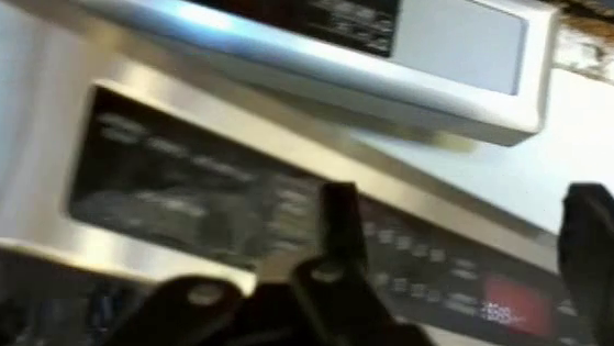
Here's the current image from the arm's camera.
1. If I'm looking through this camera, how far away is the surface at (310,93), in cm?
90.1 cm
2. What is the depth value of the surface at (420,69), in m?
0.900 m
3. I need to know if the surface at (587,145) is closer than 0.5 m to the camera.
Nope
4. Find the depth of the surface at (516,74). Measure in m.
0.945 m
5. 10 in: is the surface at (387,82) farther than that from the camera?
Yep
